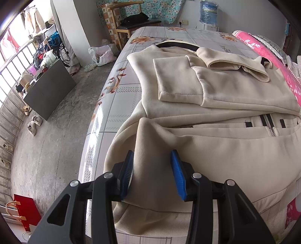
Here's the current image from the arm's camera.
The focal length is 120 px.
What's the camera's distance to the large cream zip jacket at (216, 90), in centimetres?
14.9
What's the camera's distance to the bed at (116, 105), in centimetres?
17.4
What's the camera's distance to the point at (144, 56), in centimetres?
21.0
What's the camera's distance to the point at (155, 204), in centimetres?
9.2
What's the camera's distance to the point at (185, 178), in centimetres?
7.4
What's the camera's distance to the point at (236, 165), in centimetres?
10.3
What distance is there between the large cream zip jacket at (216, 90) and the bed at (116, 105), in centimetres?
15.7
